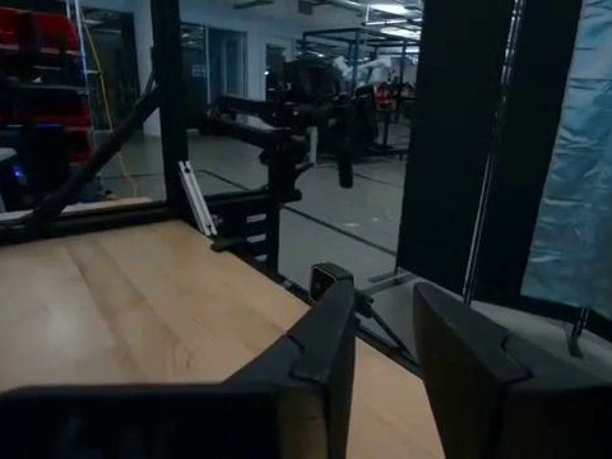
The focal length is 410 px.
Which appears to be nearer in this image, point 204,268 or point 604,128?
point 204,268

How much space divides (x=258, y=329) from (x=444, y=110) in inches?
80.08

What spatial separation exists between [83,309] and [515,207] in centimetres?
211.4

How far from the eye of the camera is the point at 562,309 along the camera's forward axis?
2.088 metres

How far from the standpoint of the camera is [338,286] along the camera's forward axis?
0.103 m

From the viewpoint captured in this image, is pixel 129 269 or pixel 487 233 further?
pixel 487 233

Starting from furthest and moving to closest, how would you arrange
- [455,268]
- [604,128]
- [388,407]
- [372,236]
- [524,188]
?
[372,236]
[455,268]
[524,188]
[604,128]
[388,407]

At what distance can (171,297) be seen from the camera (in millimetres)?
519

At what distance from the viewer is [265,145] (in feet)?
2.976

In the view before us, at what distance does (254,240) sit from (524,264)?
5.872 ft

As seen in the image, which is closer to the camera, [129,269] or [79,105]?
[129,269]

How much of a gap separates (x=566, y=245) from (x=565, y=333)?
0.485 m

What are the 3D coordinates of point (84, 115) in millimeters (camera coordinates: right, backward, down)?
(-1889, -3738, -981)

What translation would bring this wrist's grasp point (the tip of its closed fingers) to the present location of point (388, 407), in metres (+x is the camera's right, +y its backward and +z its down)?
(0.050, -0.238, 0.132)

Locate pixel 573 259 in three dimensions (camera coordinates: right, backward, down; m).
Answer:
(1.375, -1.988, 0.154)

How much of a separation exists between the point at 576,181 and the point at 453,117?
2.273 feet

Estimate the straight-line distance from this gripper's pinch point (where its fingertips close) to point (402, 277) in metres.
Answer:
2.694

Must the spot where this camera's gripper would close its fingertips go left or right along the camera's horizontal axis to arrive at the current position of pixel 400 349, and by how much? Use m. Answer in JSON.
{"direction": "right", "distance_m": 0.079}

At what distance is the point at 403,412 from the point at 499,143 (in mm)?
2019

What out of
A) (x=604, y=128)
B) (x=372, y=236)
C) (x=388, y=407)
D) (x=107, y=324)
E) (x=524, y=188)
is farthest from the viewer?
(x=372, y=236)

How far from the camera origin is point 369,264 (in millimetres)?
2872

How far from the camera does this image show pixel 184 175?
77.9 centimetres

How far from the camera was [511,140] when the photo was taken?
199.6cm

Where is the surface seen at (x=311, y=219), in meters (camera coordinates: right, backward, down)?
(0.061, -3.749, -0.086)

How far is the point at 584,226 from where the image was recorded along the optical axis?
1.909 metres

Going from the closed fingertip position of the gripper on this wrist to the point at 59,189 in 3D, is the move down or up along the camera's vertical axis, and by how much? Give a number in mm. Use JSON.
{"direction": "up", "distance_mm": 83}

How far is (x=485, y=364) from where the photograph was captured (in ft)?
0.201
